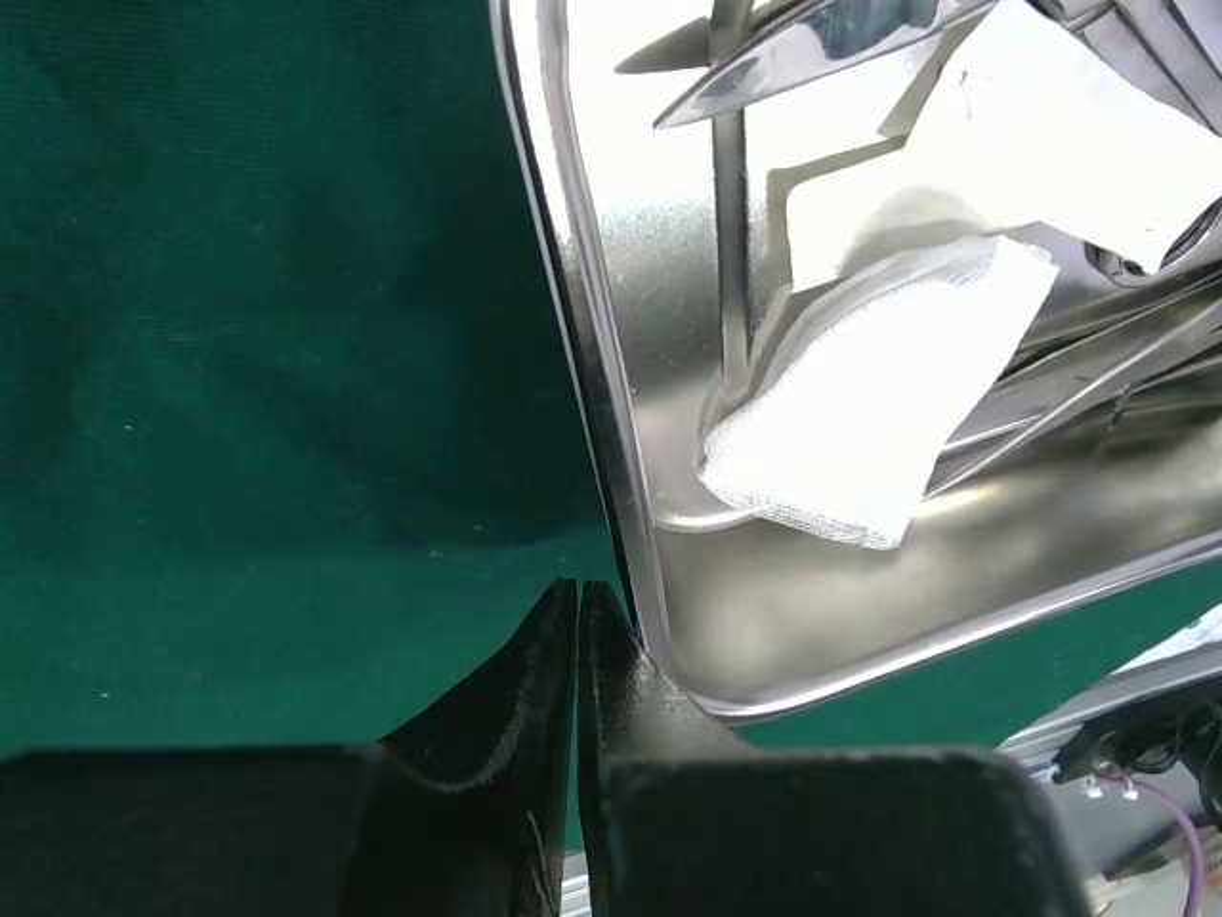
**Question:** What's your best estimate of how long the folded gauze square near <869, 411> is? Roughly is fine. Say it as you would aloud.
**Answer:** fifty-nine millimetres

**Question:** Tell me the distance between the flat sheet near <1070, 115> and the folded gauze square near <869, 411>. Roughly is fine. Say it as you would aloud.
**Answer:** fifty-six millimetres

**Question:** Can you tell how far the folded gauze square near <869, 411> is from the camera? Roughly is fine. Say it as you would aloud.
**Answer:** one hundred thirty-eight millimetres

